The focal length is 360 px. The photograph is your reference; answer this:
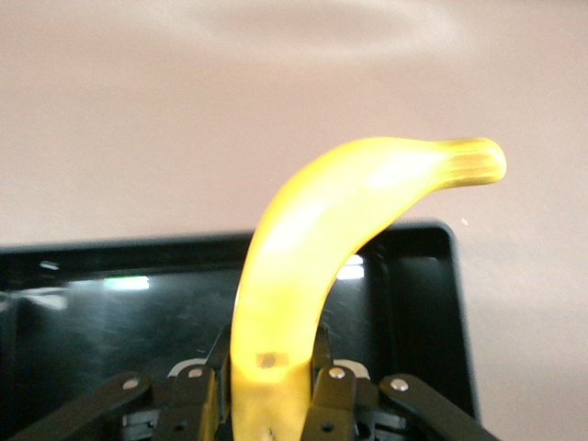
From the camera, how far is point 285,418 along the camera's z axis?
12.1cm

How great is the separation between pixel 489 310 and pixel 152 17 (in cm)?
39.9

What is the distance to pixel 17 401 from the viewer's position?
0.854ft

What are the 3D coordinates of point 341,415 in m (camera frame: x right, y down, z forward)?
(0.011, 0.049, 0.090)

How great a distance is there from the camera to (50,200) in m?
0.288

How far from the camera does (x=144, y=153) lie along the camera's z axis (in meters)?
0.302

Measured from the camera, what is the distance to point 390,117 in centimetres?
32.8

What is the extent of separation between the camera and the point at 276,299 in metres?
0.120

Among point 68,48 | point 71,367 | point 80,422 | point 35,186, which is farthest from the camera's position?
point 68,48

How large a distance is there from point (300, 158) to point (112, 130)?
163 millimetres

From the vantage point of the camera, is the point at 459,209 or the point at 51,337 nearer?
the point at 51,337

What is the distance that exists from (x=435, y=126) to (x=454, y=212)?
0.083m

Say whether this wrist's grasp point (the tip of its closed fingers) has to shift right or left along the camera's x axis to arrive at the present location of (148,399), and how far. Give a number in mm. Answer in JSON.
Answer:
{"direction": "left", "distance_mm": 36}

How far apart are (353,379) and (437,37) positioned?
352mm

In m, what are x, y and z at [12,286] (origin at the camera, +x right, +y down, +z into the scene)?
(-0.217, 0.047, 0.270)

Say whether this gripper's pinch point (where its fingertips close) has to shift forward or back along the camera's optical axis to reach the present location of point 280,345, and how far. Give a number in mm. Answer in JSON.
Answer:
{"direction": "back", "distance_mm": 43}

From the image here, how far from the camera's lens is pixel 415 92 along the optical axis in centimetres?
33.5

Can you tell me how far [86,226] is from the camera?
28.7 cm

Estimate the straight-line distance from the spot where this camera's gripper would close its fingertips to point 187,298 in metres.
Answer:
0.142

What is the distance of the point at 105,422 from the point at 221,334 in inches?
2.33

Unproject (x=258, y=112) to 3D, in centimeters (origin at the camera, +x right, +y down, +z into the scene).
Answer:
(-3.4, -10.0, 31.7)

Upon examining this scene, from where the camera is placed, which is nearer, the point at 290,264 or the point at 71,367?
the point at 290,264

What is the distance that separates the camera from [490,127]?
33.6 centimetres

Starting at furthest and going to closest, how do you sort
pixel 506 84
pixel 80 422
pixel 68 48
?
1. pixel 506 84
2. pixel 68 48
3. pixel 80 422

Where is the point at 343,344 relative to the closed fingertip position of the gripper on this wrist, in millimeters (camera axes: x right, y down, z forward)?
(47, 35, 122)

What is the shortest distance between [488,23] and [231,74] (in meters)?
0.264

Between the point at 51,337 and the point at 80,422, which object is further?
the point at 51,337
